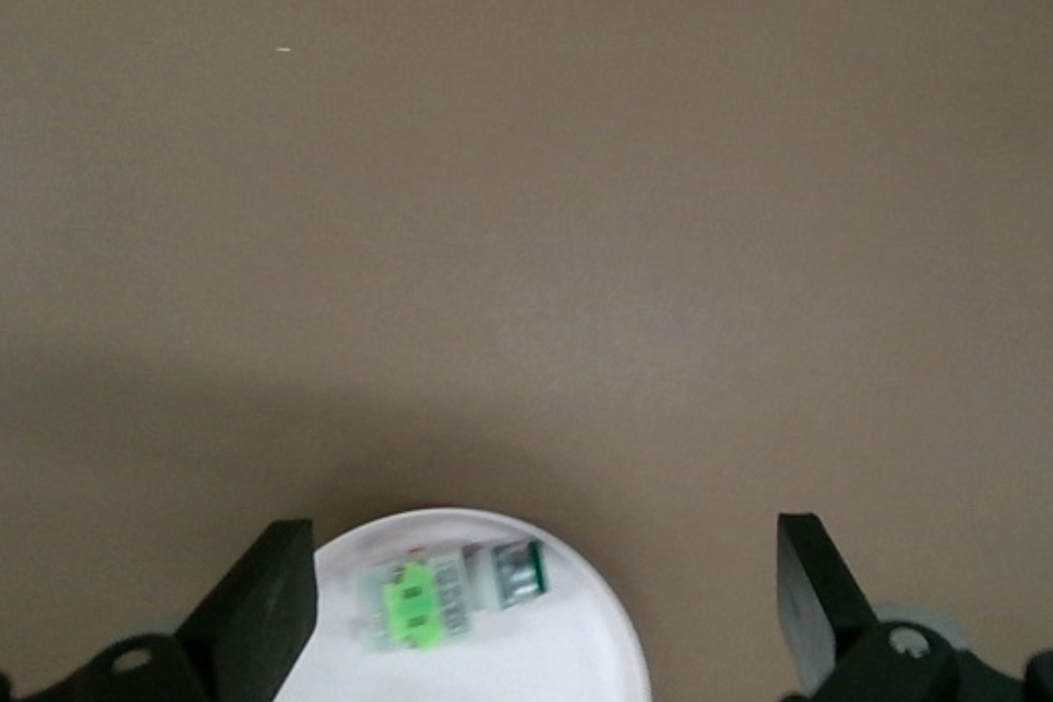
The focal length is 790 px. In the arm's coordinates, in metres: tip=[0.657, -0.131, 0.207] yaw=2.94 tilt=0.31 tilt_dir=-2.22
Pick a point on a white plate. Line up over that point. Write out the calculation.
White plate: pixel (554, 662)
Where the gripper would land: (510, 444)
Gap right in the image ≈ 0.020 m
Gap up in the image ≈ -0.097 m
Image right, in the arm's axes = (cos(yaw), sin(yaw)) = (cos(2.94), sin(2.94)) = (-0.980, 0.200)
Image up, in the arm's axes = (-sin(yaw), cos(yaw)) = (-0.200, -0.980)
Move = gap right × image right + gap up × image up = 0.020 × (-0.980, 0.200) + (-0.097) × (-0.200, -0.980) = (0.000, 0.099) m
New position = tip + move = (0.657, -0.131) + (0.000, 0.099) = (0.657, -0.032) m
Distance to move = √(0.000² + 0.099²) = 0.099 m
Lined up already (within 0.02 m)? 0.099 ≥ 0.02, so no
